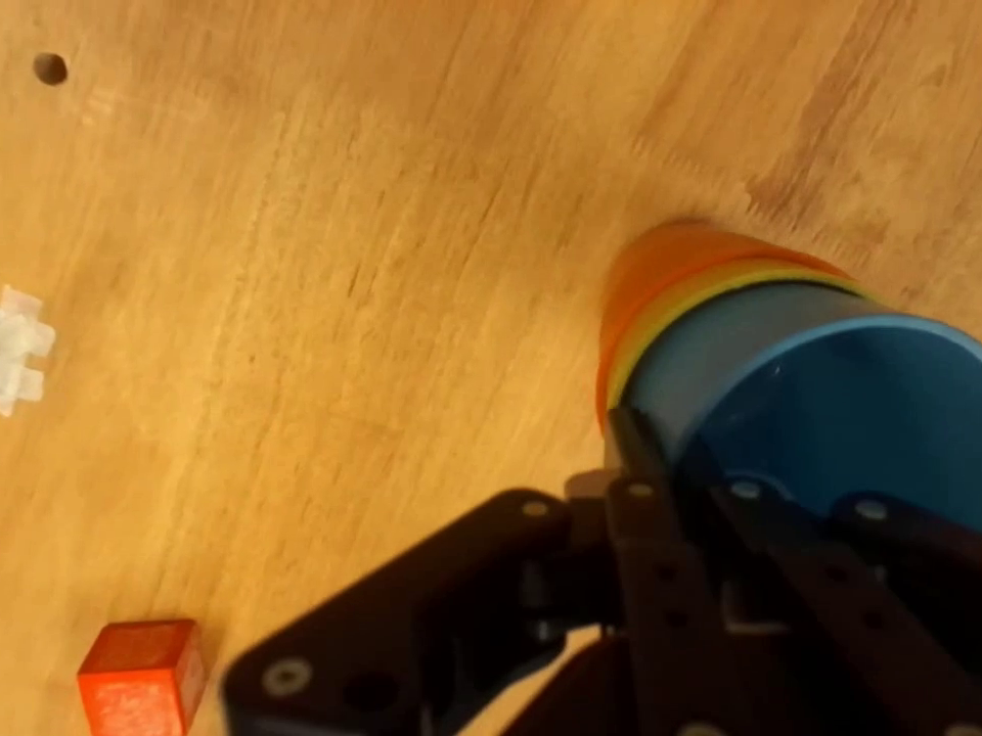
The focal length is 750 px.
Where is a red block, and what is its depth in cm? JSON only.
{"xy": [140, 673], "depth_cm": 28.9}
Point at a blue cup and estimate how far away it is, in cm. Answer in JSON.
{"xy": [813, 392], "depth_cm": 20.7}
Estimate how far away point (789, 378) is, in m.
0.217
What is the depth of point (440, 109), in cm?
24.6
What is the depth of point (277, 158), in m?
0.248
